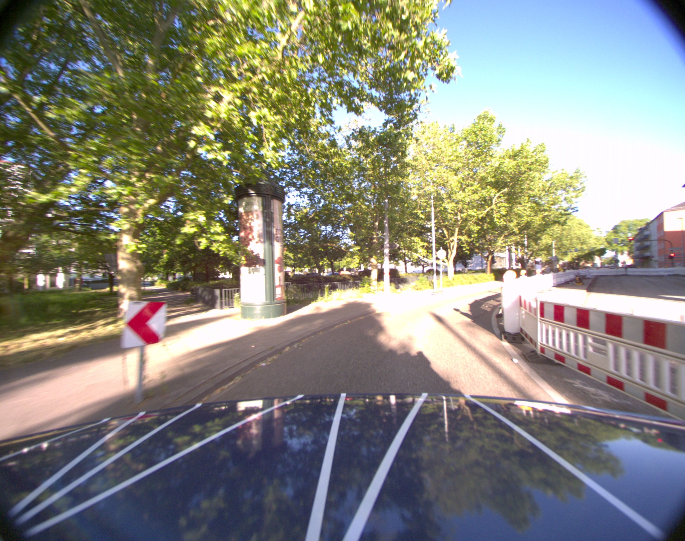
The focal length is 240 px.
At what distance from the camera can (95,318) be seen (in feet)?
32.3

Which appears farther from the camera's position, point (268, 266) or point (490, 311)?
point (490, 311)

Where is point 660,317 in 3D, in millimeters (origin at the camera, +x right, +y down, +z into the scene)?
(11096, 1560, 8445)

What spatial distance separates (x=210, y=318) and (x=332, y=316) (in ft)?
15.6

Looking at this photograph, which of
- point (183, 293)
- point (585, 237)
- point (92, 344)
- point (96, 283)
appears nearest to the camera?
point (92, 344)

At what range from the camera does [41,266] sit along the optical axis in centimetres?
2169

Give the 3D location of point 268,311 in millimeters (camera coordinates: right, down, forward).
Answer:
(-2436, 1227, 7778)

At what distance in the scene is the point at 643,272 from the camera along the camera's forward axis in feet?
118

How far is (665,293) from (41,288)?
65.7 metres

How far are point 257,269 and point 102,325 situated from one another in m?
4.97

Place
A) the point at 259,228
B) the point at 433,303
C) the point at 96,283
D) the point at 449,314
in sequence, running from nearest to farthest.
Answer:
the point at 259,228 → the point at 449,314 → the point at 433,303 → the point at 96,283

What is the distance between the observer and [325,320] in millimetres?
8009

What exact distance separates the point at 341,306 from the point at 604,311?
10910 millimetres

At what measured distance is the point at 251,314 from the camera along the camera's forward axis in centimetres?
762

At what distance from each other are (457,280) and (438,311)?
14.2 m

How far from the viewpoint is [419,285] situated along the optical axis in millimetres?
18524

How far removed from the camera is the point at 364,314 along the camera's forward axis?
909 cm

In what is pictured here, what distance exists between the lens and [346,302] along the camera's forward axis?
41.4 feet

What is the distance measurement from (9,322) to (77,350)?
768 cm

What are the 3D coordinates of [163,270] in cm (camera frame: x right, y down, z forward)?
(-1850, -25, 2466)

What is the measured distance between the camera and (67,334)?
6962 mm

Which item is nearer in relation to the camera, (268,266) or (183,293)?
(268,266)

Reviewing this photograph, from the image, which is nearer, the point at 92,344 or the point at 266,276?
the point at 92,344
